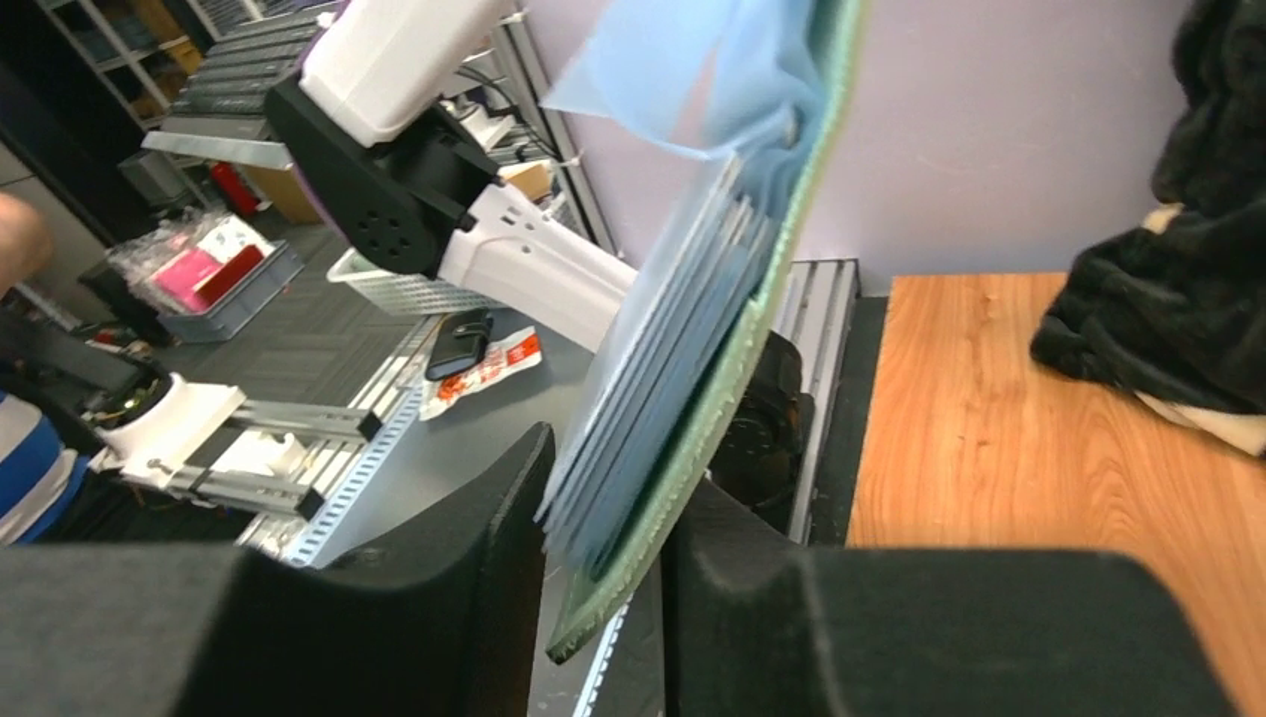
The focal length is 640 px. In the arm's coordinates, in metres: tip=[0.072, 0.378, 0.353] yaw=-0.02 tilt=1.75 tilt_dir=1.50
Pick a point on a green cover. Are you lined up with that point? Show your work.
Green cover: at (594, 598)
Where the gripper would land, going straight down: below the picture
Error right in the picture ≈ 0.007 m
Error up in the picture ≈ -0.054 m (measured in the arm's xy plane; from this camera angle, the point appears above the landing spot)
Picture right, in the arm's axes = (cos(yaw), sin(yaw)) = (cos(-0.02), sin(-0.02)) = (1.000, -0.020)
Picture up, in the arm's axes = (-sin(yaw), cos(yaw)) = (0.020, 1.000)
Move = error right × picture right + error up × picture up = 0.007 × (1.000, -0.020) + (-0.054) × (0.020, 1.000) = (0.006, -0.054) m
New position = tip + move = (0.072, 0.378) + (0.006, -0.054) = (0.078, 0.324) m
Distance to move = √(0.006² + (-0.054)²) = 0.054 m
Lined up (within 0.02 m)? 0.054 ≥ 0.02, so no
